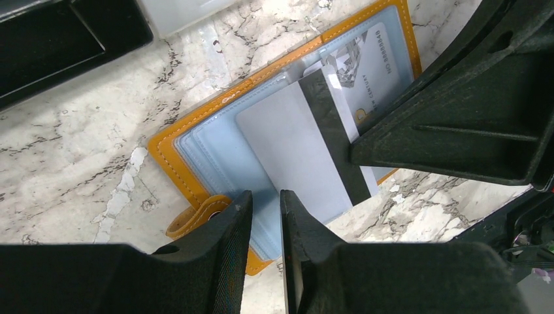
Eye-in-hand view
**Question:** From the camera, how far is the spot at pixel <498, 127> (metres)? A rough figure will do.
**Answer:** 0.13 metres

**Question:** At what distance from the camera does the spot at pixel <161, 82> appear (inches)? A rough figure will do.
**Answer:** 5 inches

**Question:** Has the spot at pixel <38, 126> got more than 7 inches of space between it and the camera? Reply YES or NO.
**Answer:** NO

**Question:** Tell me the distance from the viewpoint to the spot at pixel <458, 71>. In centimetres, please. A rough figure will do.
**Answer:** 12 centimetres

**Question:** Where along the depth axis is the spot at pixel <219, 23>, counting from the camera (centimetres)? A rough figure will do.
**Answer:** 13 centimetres

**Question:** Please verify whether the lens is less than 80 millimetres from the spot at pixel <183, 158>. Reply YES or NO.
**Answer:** NO

